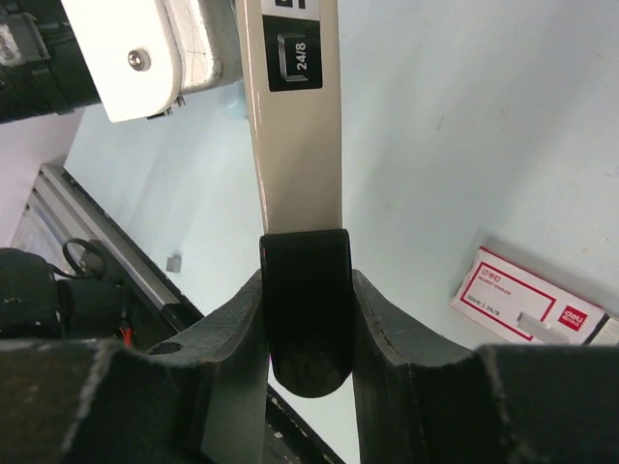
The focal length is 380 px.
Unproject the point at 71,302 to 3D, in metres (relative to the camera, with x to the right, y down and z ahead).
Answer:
(-0.221, 0.062, 0.341)

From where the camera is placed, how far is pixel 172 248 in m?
0.384

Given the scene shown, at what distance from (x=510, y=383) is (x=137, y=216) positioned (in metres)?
0.447

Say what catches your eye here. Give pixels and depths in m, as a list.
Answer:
- flat red-and-white packet (533, 309): 0.199 m

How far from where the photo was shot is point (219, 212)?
0.355 m

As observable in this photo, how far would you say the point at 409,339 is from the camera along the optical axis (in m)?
0.079

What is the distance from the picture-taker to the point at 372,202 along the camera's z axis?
0.270 meters

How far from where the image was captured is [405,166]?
0.260 meters

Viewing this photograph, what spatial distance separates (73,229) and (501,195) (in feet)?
1.640

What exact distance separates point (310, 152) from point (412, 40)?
0.203 m

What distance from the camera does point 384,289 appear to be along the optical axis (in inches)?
10.09

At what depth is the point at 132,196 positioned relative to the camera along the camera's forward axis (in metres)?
0.435

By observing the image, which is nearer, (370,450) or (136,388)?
(136,388)

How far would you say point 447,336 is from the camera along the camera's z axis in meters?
0.230

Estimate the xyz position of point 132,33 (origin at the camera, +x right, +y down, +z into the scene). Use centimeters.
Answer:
(-5.8, -6.4, 12.0)

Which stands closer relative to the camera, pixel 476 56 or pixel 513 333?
pixel 513 333

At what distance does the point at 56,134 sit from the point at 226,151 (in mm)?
351

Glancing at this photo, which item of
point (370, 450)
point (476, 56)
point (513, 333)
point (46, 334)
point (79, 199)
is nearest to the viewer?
point (370, 450)
